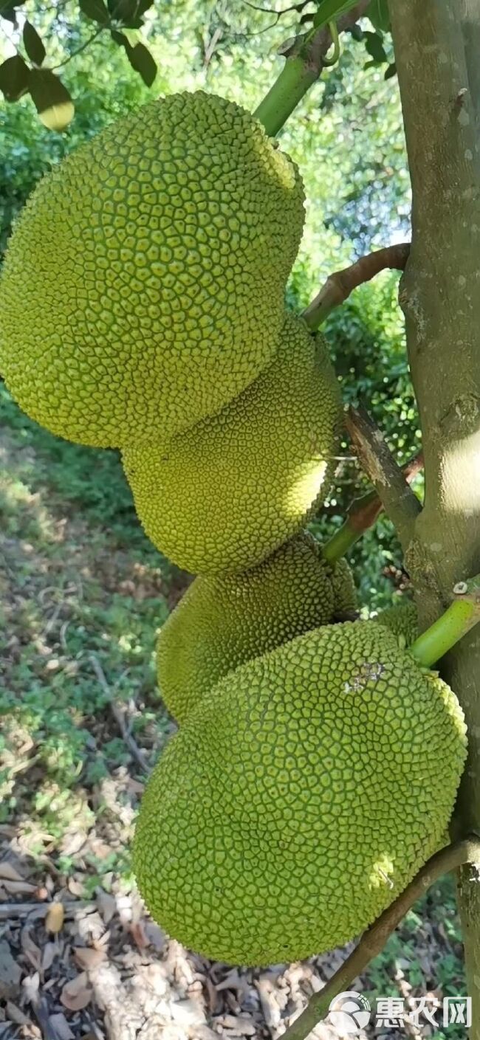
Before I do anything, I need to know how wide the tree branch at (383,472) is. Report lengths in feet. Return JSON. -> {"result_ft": 0.1}
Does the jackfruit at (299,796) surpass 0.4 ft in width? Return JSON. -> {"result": true}
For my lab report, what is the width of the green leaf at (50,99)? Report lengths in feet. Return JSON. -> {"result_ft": 0.2}
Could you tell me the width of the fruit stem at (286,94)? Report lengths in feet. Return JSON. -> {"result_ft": 0.1}
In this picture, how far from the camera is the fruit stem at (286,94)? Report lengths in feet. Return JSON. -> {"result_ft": 3.9}
